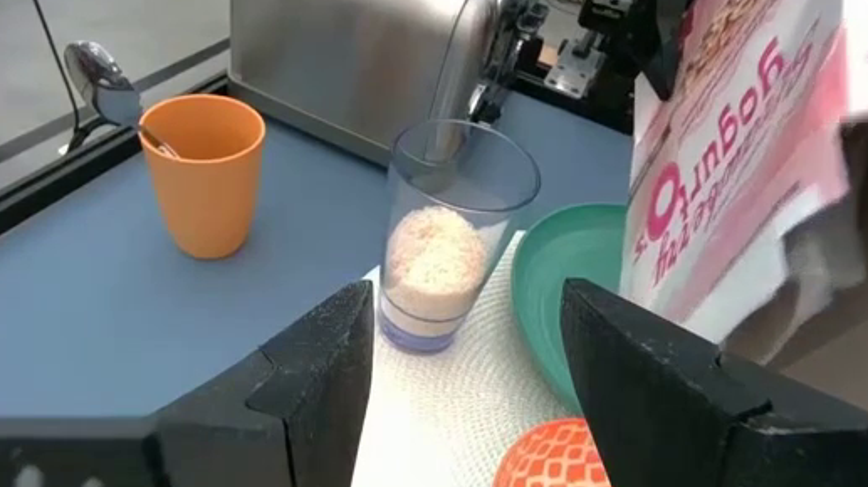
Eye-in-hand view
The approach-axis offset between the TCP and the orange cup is 9 inches.
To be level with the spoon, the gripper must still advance 9 inches.
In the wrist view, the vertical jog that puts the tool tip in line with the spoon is 1 inch up.
